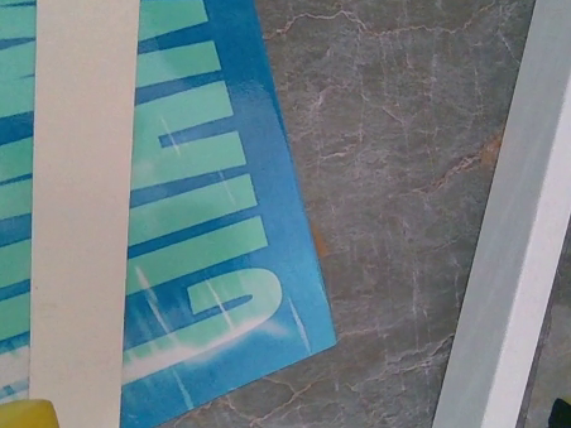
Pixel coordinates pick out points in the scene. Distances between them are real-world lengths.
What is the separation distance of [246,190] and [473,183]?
0.095 metres

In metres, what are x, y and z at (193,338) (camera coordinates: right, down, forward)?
(-0.029, 0.040, 0.158)

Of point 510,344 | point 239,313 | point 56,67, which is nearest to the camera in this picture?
point 56,67

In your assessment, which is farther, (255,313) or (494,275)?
(494,275)

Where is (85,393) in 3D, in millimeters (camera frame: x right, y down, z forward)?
(-60, 54, 146)

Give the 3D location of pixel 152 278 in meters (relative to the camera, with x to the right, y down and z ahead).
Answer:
(-0.040, 0.020, 0.150)

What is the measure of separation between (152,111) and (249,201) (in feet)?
0.130

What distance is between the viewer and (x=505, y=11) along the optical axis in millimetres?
193

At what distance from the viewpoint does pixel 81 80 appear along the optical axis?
13.6cm

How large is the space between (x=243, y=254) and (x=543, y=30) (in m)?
0.152

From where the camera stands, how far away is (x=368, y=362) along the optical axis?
188 mm

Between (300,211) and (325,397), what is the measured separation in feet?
0.236

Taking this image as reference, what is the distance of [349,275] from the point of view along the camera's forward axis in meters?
0.180

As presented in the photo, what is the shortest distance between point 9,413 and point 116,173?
2.94 inches

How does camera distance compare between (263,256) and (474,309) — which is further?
(474,309)

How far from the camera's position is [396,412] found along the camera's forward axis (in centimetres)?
19.7

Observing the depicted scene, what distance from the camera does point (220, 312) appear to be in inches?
6.31

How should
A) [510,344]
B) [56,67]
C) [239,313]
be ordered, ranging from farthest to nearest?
1. [510,344]
2. [239,313]
3. [56,67]

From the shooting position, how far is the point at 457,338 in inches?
8.05

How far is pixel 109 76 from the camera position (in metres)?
0.139

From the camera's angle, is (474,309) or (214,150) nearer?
(214,150)

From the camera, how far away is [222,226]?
0.157 metres

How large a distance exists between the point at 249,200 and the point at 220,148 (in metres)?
0.019
